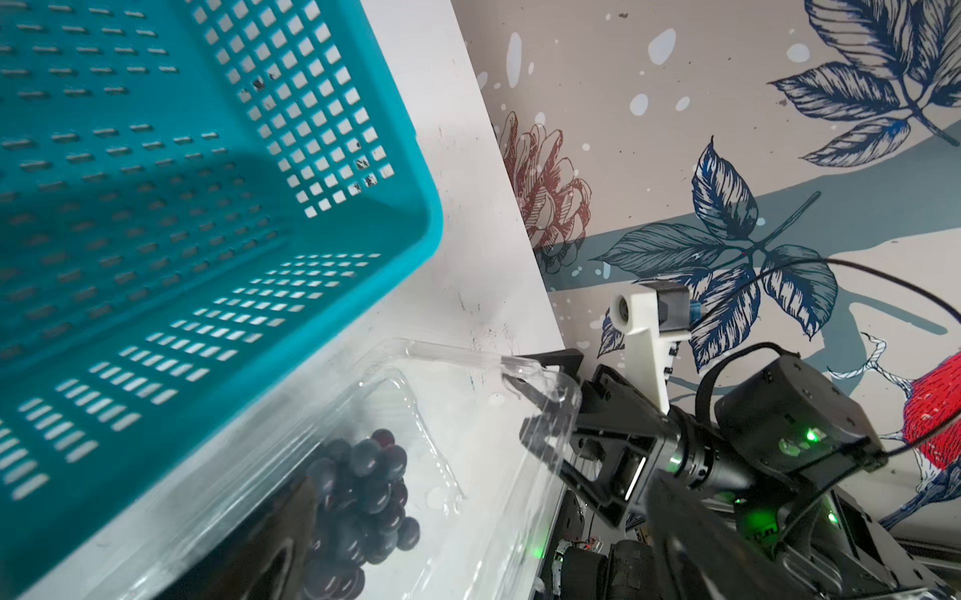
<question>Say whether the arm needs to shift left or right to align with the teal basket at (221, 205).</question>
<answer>left</answer>
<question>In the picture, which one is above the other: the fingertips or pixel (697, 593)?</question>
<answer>the fingertips</answer>
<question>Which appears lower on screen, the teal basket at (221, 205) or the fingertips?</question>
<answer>the fingertips</answer>
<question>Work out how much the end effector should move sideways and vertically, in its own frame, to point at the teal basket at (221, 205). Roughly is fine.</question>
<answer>left 16 centimetres, then up 4 centimetres</answer>
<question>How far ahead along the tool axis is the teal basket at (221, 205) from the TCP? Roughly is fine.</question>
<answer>15 centimetres</answer>
